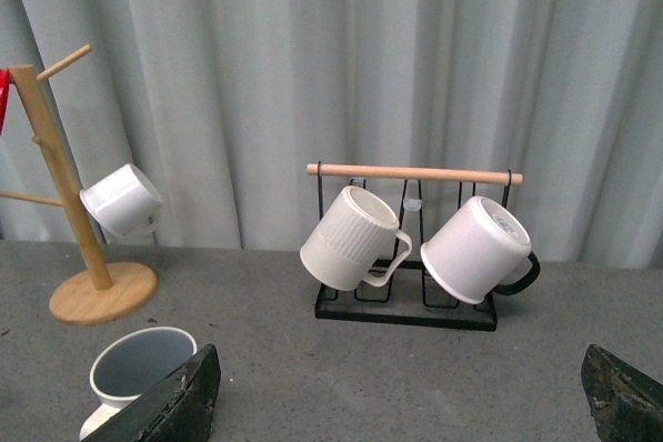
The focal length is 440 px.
Query: How far is the cup near (347,241) from the end effector fingertips?
(A) 8in
(B) 15in
Result: (B)
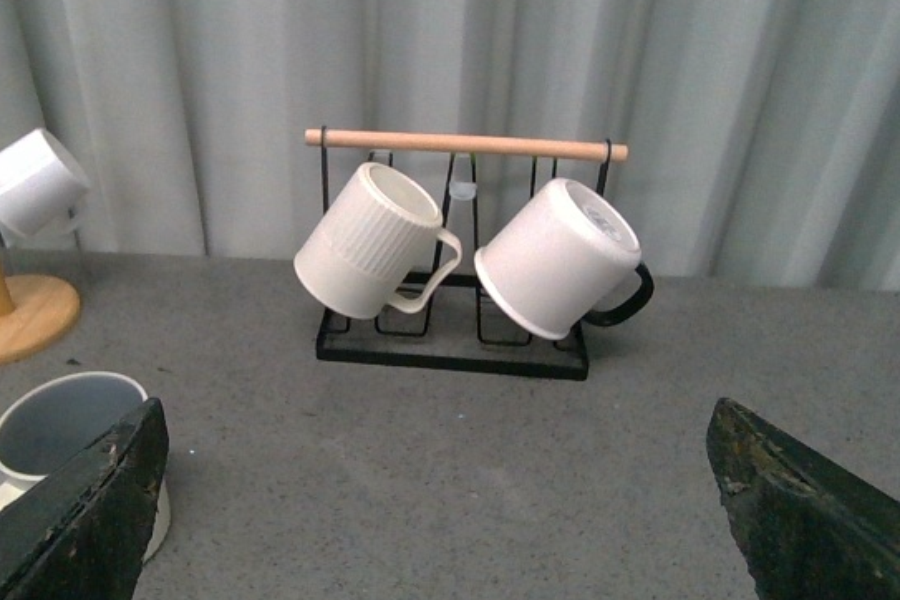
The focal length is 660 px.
Query: How far is the cup near (382,222) from the end effector fingertips?
(A) 8in
(B) 15in
(C) 47in
(D) 26in
Result: (B)
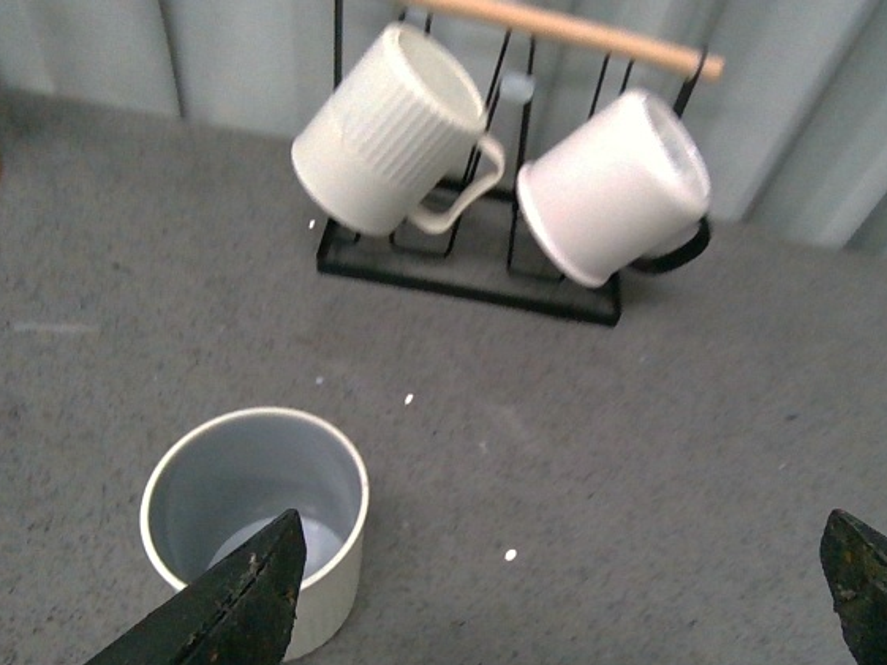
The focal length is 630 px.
Query: How far is the cup near (407,114) from the end effector fingertips?
(A) 4in
(B) 5in
(C) 12in
(D) 8in
Result: (C)
